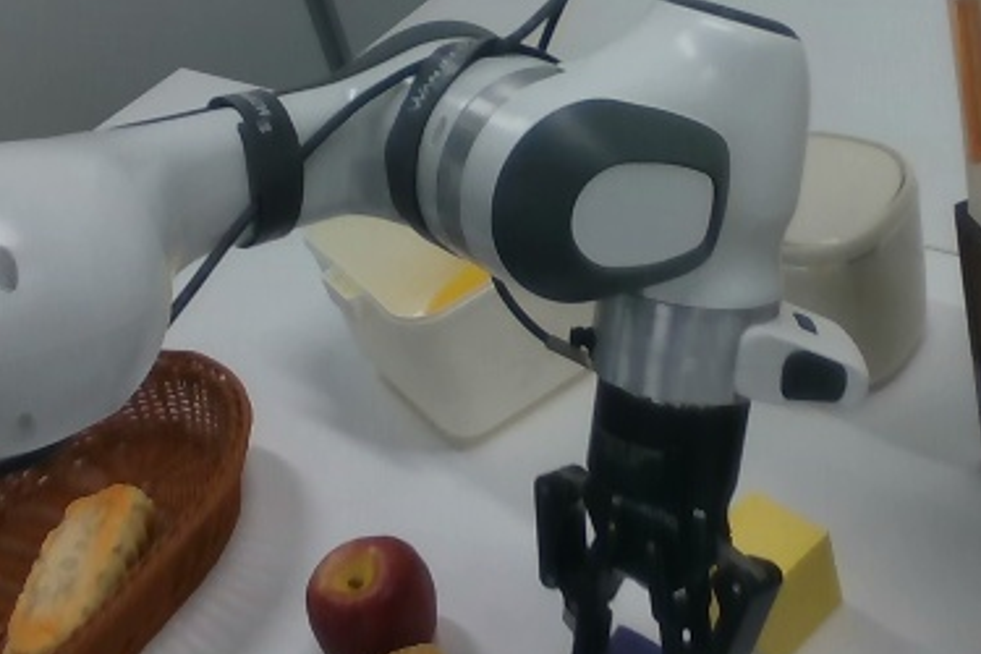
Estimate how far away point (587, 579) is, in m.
0.787
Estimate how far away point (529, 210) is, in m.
0.633
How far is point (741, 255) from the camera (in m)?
0.709
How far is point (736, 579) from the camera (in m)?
0.732
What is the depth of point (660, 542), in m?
0.754
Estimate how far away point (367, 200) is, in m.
0.725
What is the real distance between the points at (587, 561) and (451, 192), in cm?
23.2
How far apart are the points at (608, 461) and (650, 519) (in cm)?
4.3
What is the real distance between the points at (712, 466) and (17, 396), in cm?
33.7
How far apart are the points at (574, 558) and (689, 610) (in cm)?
8.5
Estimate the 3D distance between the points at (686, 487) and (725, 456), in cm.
2.4
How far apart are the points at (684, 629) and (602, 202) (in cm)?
24.3
